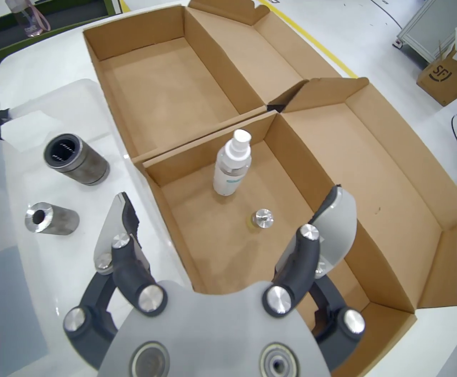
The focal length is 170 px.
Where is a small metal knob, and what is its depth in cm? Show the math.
Position in the image: (262, 219)
Edges: (259, 209), (265, 228)
Size in pixels = √((265 − 259)² + (228 − 209)²) = 20 px
True size ≈ 2.5 cm
Distance from the camera = focal length × true size / size in pixels = 170 × 2.5 / 20 = 21.2 cm
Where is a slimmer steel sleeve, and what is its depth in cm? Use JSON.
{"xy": [51, 219], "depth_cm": 19.8}
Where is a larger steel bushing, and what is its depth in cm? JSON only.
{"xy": [76, 159], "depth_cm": 20.7}
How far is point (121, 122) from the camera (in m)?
0.257
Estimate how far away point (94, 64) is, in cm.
27.5
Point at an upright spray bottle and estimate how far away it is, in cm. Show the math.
Position in the image: (231, 164)
Edges: (216, 155), (247, 169)
Size in pixels = √((247 − 216)² + (169 − 155)²) = 34 px
True size ≈ 3.8 cm
Distance from the camera = focal length × true size / size in pixels = 170 × 3.8 / 34 = 19.0 cm
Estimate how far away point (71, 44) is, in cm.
37.3
